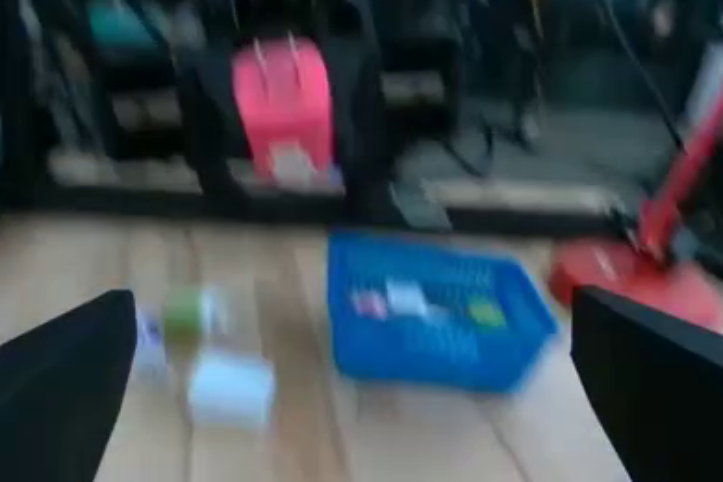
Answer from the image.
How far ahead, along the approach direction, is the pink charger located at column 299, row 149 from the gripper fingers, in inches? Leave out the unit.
4.7
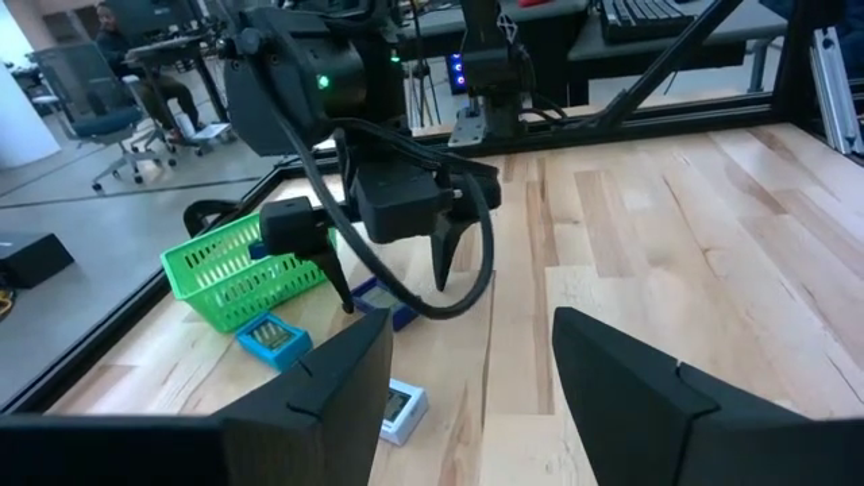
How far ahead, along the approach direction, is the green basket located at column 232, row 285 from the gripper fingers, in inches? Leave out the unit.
9.7
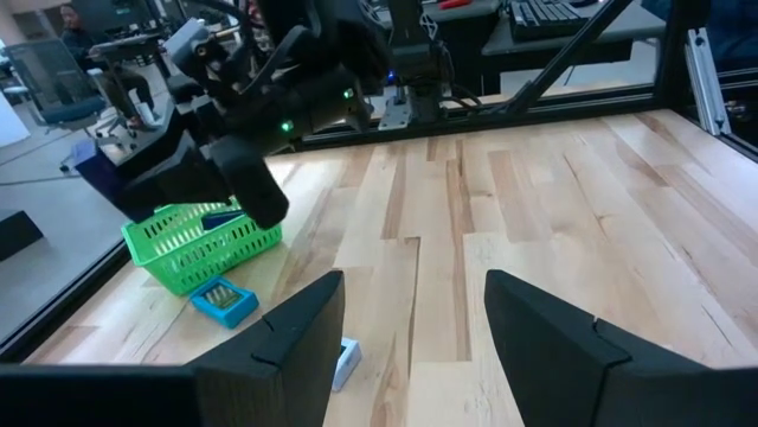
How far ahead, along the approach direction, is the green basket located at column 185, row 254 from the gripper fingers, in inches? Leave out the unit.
9.4
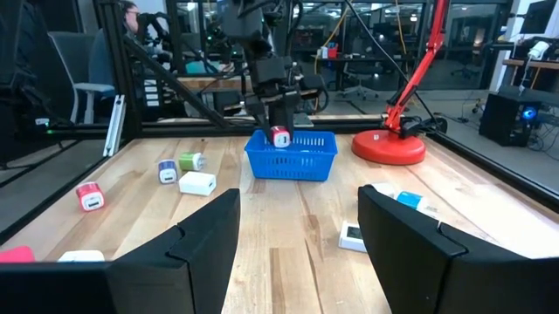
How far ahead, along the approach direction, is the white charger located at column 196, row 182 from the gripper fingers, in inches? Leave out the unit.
11.9
